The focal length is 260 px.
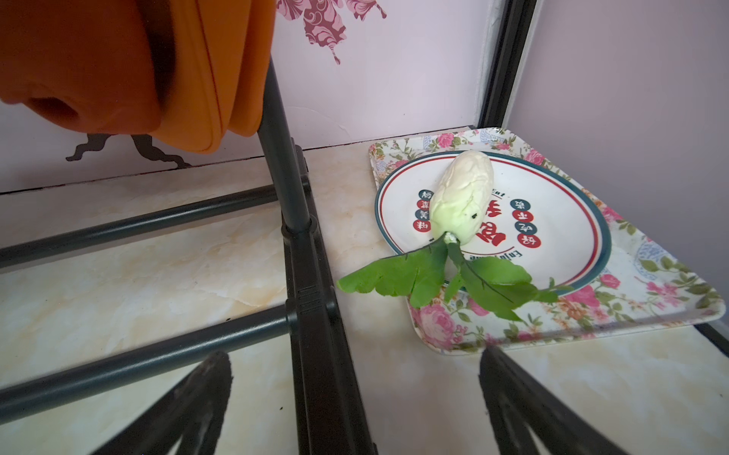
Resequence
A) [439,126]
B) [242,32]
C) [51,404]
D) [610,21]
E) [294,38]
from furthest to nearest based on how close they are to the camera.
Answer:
[439,126], [294,38], [610,21], [51,404], [242,32]

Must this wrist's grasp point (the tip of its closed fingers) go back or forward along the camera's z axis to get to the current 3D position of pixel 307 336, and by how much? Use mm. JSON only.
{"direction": "forward", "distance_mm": 70}

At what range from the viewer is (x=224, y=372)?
0.093 metres

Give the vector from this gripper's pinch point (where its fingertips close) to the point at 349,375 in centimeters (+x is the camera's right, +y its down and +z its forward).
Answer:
(-0.4, 3.8, 5.9)

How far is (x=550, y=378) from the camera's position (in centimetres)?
17.0

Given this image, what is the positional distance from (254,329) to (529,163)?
34.2cm

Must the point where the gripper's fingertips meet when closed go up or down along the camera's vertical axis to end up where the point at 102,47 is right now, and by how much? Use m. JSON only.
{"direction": "up", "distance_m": 0.111}

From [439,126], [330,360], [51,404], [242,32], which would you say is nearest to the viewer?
[242,32]

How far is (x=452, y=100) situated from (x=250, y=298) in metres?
0.455

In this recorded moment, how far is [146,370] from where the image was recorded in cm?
18.3

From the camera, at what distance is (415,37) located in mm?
411

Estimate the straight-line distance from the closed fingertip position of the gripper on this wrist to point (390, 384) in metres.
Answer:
0.097

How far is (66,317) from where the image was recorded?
0.233m

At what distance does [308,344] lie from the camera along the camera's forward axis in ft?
0.531

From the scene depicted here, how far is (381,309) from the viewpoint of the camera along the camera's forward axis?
8.34 inches

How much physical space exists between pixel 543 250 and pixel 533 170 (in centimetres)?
11.7

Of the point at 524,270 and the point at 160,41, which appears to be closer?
the point at 160,41

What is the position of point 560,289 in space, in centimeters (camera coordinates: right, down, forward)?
(15.9, 5.1, 19.6)

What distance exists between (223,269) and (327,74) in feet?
1.109

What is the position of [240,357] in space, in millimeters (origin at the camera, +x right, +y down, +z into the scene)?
(-88, 100, 197)

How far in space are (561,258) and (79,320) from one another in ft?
1.415

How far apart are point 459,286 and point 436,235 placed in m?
0.055

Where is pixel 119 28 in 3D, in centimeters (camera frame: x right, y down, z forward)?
(-9.0, -6.8, 9.7)

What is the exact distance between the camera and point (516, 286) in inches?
7.45

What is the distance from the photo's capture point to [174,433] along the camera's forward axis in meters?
0.068

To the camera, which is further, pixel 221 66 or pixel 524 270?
pixel 524 270

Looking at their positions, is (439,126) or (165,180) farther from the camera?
(439,126)
